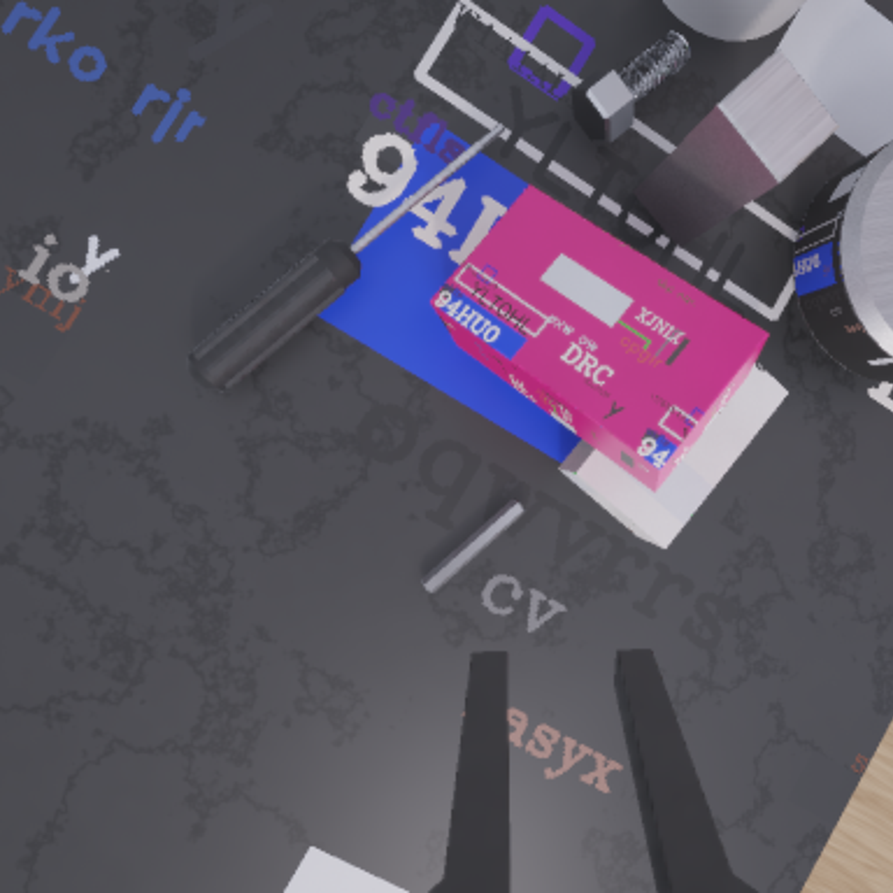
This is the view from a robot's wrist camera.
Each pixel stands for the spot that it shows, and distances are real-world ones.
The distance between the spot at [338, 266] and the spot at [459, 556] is 10.2 centimeters.
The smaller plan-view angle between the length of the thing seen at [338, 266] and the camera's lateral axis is 42°.
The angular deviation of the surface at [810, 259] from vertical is 0°.
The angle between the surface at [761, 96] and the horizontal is 0°.
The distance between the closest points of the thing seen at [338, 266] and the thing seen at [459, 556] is 8.7 centimeters.
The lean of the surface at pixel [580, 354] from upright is 65°.
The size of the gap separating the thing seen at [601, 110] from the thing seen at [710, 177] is 1.6 centimeters.
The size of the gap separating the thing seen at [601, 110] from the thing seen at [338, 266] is 2.6 centimeters.
